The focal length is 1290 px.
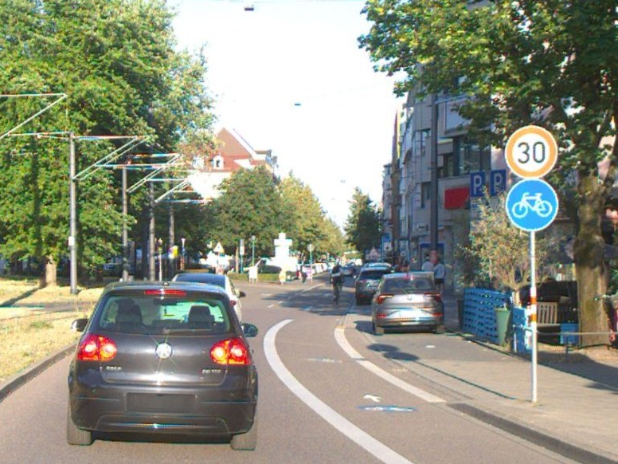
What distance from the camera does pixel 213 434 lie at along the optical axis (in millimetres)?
10665

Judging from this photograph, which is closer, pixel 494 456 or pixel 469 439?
pixel 494 456

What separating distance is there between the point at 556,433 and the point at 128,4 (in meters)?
54.0

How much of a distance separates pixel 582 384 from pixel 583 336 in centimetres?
661

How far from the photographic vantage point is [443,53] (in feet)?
78.4

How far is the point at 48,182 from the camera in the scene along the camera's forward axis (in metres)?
60.5

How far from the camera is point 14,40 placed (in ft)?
196

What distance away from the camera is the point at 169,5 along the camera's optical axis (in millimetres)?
64227

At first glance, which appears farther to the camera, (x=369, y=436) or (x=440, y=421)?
(x=440, y=421)

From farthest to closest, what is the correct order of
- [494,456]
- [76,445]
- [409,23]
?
[409,23] > [494,456] > [76,445]

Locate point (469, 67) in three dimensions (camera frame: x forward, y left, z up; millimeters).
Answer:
(25168, -3029, 2986)

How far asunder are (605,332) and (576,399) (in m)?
9.04

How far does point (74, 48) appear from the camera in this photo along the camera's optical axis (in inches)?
2439

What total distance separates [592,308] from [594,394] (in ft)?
25.8

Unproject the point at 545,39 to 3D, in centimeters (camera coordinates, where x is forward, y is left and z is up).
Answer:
(2254, -398, 311)

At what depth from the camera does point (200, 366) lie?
10711 mm

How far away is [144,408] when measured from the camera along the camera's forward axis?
1082cm

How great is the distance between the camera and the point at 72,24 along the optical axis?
59711mm

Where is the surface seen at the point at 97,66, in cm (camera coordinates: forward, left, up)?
(5991, 992, 741)

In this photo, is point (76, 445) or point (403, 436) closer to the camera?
point (76, 445)

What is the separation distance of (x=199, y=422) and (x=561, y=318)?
17459mm

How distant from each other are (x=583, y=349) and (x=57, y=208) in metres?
40.5

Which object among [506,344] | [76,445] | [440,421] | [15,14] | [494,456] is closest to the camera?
[76,445]
